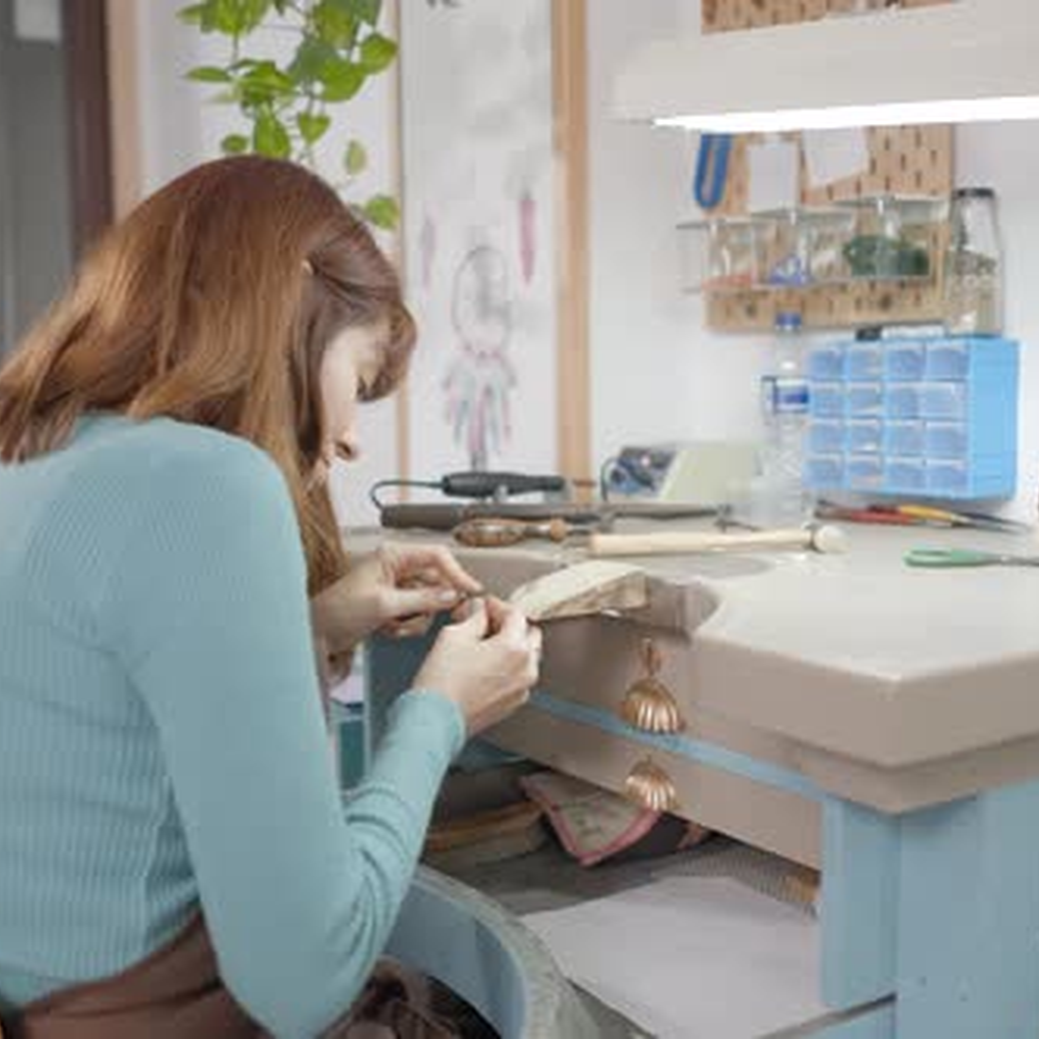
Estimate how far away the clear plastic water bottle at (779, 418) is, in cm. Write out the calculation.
Opposite edges: (783, 310), (782, 525)
Real size across the line of sight ≈ 32.8 cm
Apparent size = √((783 - 782)² + (525 - 310)²) = 215 px
Focal length ≈ 1410 px
Distance from the camera = focal length × real size / apparent size = 1410 × 32.8 / 215 = 215.1 cm
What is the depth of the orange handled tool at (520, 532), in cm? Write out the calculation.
Opposite edges: (454, 532), (571, 532)
Real size across the line of sight ≈ 12.3 cm
Apparent size = 571 - 454 = 117 px
Distance from the camera = focal length × real size / apparent size = 1410 × 12.3 / 117 = 148.2 cm
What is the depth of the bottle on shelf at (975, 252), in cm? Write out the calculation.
Opposite edges: (975, 187), (975, 333)
Real size across the line of sight ≈ 19.4 cm
Apparent size = 333 - 187 = 146 px
Distance from the camera = focal length × real size / apparent size = 1410 × 19.4 / 146 = 187.4 cm
